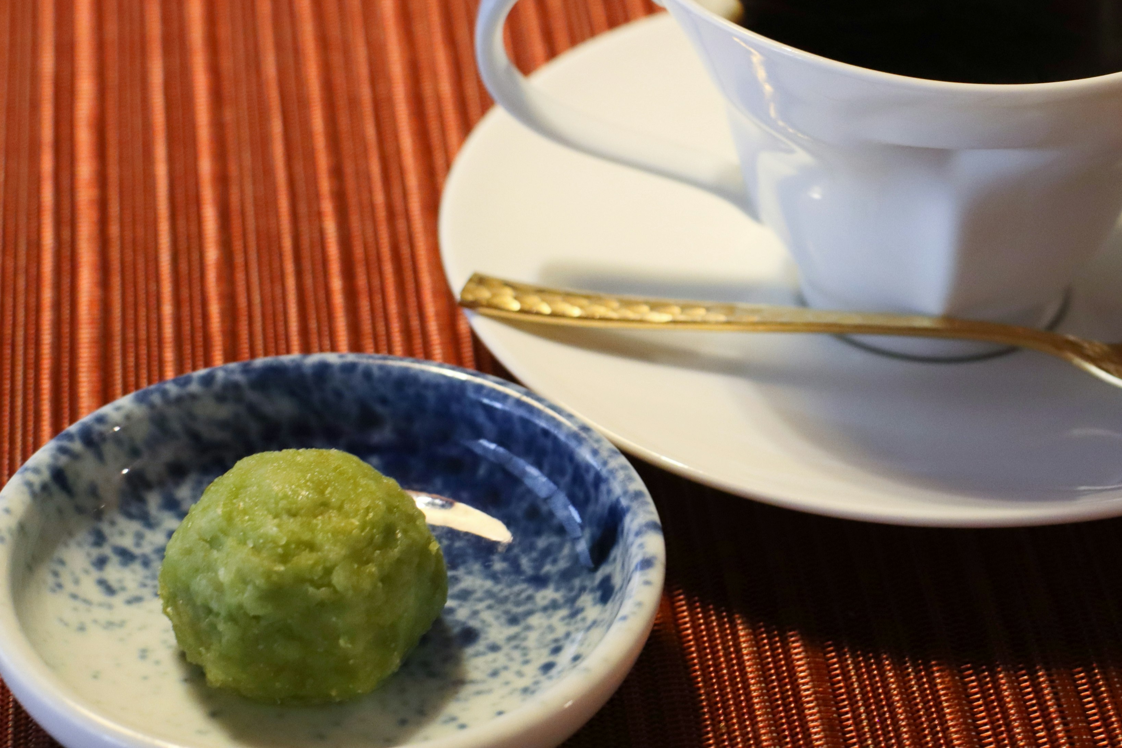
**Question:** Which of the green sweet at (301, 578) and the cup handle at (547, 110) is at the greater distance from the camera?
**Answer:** the cup handle

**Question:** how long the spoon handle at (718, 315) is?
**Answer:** about 88 millimeters

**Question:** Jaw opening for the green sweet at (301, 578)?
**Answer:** about 34 millimeters

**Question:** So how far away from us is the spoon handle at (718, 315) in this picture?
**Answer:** about 287 millimeters

